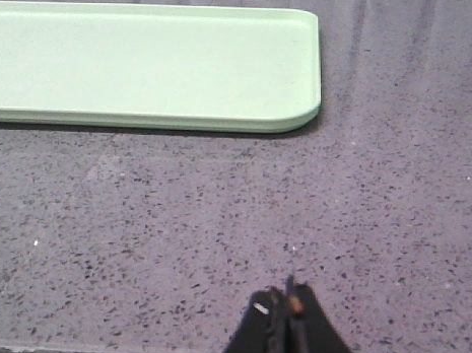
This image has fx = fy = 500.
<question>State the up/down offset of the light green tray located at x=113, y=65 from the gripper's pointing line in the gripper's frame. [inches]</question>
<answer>up: 1.0</answer>
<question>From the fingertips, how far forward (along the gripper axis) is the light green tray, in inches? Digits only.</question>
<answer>12.3</answer>
